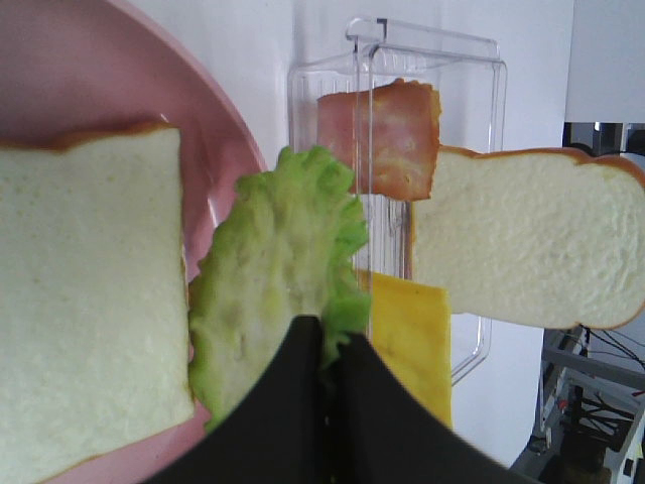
Give me the range from the camera to the bread at (86, 301). [cm] Round it. 15cm
Give me the range from the camera to the surface at (550, 236). [cm] Round it. 28cm
Give me the range from the camera to the surface at (350, 349). [cm] Round it. 10cm
Give me the range from the camera to the surface at (554, 429). [cm] Round it. 321cm
Give me the range from the camera to the surface at (82, 194). [cm] Round it. 14cm
